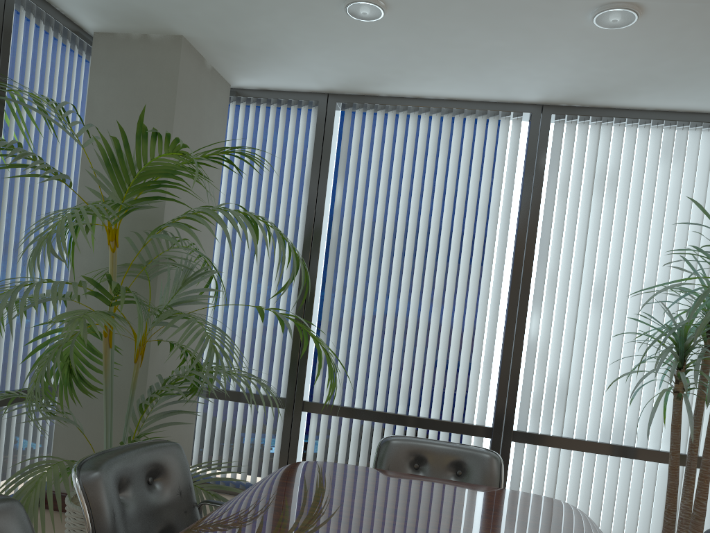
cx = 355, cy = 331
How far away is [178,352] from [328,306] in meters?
1.13

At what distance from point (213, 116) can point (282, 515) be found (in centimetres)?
314

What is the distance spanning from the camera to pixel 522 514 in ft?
8.01

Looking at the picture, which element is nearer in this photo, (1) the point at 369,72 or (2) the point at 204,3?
(2) the point at 204,3

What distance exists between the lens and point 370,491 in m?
2.53

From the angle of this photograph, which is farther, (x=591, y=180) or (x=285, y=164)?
(x=285, y=164)

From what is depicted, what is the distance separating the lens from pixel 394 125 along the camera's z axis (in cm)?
453

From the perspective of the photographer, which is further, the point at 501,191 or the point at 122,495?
the point at 501,191

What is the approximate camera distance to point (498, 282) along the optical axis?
14.3ft

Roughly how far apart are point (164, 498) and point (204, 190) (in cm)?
251

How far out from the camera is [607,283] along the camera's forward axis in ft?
14.0

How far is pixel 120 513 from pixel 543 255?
10.8 feet

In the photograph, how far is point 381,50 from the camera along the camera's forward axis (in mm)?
3635

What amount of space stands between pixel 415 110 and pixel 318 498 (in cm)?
311

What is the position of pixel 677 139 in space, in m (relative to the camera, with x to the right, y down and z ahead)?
(2.20, -1.31, 4.17)

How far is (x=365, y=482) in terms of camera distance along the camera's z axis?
104 inches

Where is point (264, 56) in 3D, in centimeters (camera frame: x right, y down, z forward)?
(-58, -176, 393)

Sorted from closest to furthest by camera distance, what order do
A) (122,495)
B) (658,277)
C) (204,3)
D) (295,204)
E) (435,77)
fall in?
(122,495), (204,3), (435,77), (658,277), (295,204)

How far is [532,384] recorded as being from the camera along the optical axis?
14.2 feet

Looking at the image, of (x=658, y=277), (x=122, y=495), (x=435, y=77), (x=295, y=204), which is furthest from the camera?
(x=295, y=204)

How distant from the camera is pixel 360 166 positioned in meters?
4.58

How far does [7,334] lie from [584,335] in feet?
12.3

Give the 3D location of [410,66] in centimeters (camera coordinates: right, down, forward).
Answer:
(35, -166, 383)
